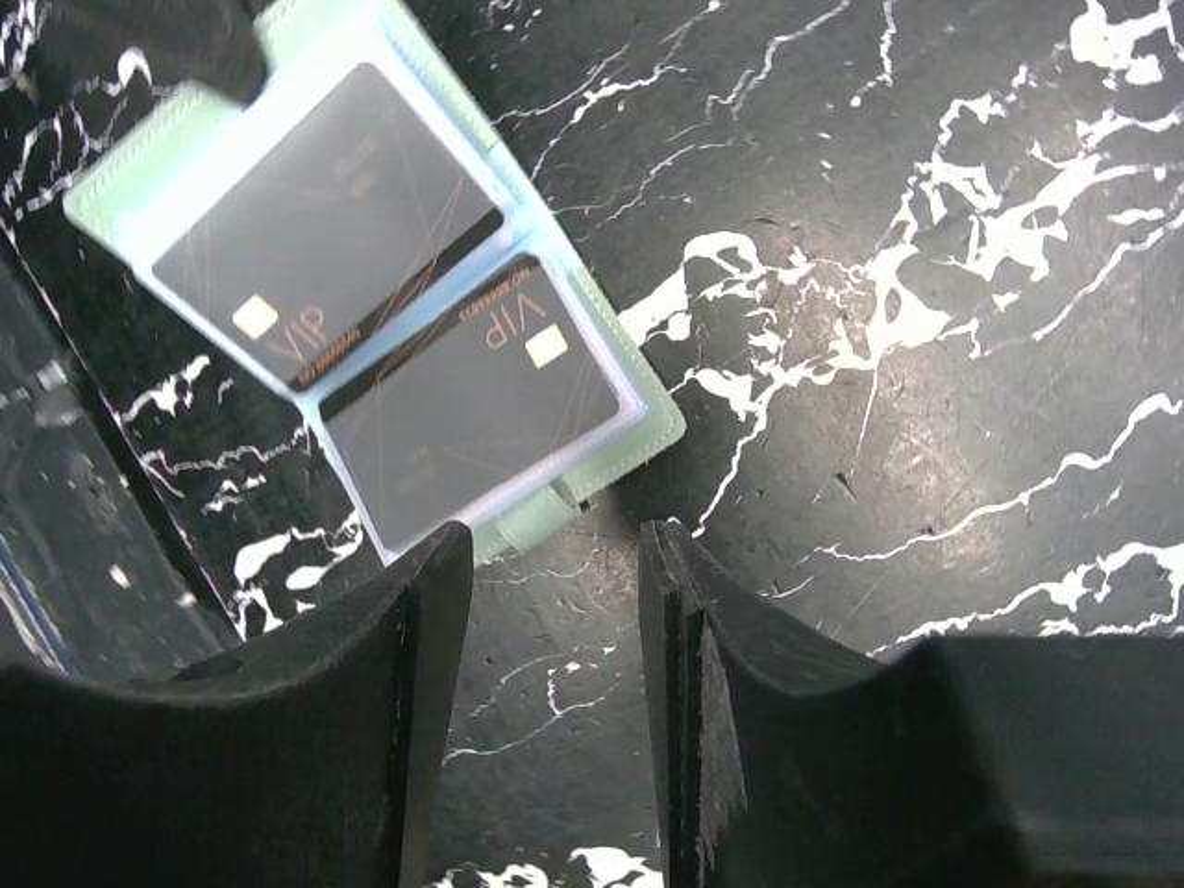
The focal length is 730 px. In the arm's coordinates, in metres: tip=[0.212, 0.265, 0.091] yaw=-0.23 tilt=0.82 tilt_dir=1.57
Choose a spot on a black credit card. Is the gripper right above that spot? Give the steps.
Black credit card: pixel (359, 208)
Going straight down, the gripper lands at: (612, 488)
Offset right in the picture ≈ -0.066 m
Offset up in the picture ≈ 0.078 m
Picture right, in the arm's axes = (cos(yaw), sin(yaw)) = (cos(-0.23), sin(-0.23)) = (0.974, -0.228)
Picture up, in the arm's axes = (-sin(yaw), cos(yaw)) = (0.228, 0.974)
Move = offset right × picture right + offset up × picture up = -0.066 × (0.974, -0.228) + 0.078 × (0.228, 0.974) = (-0.047, 0.091) m
New position = tip + move = (0.212, 0.265) + (-0.047, 0.091) = (0.165, 0.356) m
Length of the move = √((-0.047)² + 0.091²) = 0.102 m
Lined up (within 0.02 m)? 0.102 ≥ 0.02, so no
